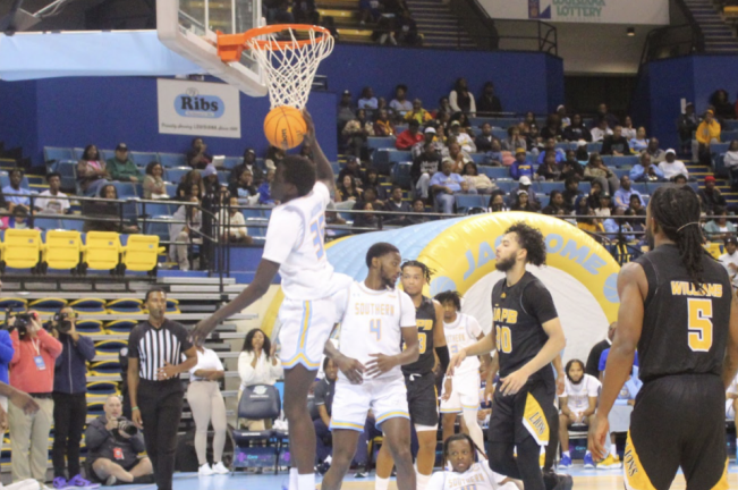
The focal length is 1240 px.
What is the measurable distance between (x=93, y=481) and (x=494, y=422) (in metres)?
7.95

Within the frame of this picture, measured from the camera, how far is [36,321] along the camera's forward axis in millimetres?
13200

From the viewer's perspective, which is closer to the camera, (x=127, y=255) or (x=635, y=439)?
(x=635, y=439)

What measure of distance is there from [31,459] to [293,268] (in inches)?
246

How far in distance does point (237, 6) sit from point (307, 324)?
355 centimetres

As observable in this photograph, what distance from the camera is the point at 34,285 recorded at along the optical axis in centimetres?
1618

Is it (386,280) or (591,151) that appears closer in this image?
(386,280)

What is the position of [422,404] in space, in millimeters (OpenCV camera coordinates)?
(378, 1131, 8728)

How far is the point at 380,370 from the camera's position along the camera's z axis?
25.1 feet

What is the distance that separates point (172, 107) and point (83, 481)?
35.3 ft

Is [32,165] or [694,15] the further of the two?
[694,15]

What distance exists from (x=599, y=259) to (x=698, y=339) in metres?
11.2

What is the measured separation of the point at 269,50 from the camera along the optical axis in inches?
382

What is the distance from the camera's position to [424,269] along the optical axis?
878cm

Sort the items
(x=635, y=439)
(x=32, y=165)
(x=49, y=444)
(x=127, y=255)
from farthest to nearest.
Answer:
(x=32, y=165)
(x=127, y=255)
(x=49, y=444)
(x=635, y=439)

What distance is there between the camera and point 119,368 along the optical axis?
15578 millimetres

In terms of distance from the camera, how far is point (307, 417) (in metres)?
7.85

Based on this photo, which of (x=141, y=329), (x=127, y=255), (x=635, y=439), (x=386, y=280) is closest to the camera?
(x=635, y=439)

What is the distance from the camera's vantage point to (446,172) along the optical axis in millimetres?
22034

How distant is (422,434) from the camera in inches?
338

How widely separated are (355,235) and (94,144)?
595 cm

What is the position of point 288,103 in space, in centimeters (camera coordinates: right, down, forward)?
(-62, -109, 976)

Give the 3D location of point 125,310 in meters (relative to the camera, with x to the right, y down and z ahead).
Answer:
(-3.21, 0.87, 16.54)
